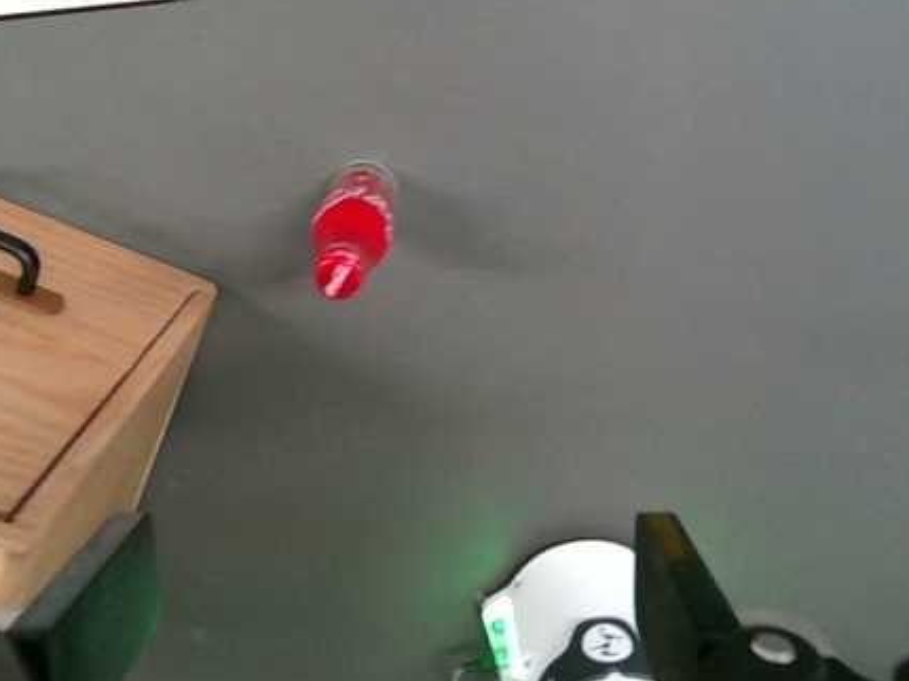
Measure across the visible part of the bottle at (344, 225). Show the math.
Actual size ≈ 5.2 cm
Edges: (317, 212), (388, 248)
Size in pixels = √((388 − 317)² + (248 − 212)²) = 80 px
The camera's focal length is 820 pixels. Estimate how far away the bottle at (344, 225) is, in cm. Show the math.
Depth = focal length × actual size / size in pixels = 820 × 5.2 / 80 = 53.3 cm
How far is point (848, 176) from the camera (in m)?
0.642
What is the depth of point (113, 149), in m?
0.622
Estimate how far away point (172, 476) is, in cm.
71.7
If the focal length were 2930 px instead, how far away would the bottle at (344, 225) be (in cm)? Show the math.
Depth = focal length × actual size / size in pixels = 2930 × 5.2 / 80 = 190.4 cm
